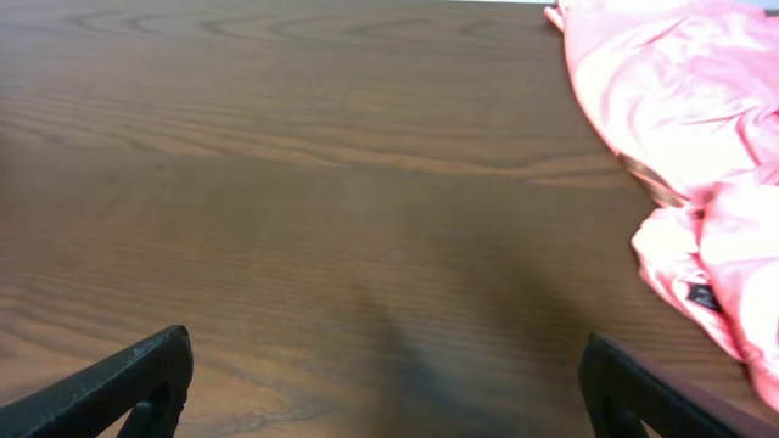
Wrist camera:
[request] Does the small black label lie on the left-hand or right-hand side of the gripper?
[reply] Right.
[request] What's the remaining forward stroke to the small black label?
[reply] Approximately 114 millimetres.
